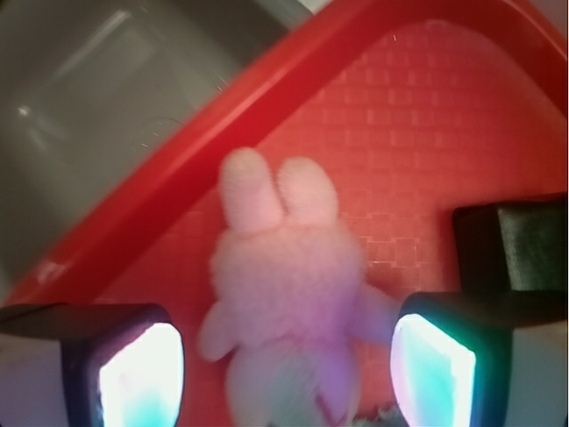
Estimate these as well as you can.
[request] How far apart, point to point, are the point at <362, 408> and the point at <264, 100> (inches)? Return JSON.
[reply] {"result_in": 4}
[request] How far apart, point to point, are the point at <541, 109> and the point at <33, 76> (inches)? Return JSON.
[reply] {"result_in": 9}
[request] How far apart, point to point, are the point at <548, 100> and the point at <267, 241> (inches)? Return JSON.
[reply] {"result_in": 5}
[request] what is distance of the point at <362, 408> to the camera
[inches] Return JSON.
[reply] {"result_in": 4}
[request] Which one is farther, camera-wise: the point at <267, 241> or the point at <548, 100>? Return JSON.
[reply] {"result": "point at <548, 100>"}
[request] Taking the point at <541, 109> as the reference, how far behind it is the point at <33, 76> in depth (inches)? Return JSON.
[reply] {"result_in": 2}
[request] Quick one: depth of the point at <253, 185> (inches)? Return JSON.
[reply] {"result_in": 3}
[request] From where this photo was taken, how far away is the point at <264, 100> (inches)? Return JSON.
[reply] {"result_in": 4}
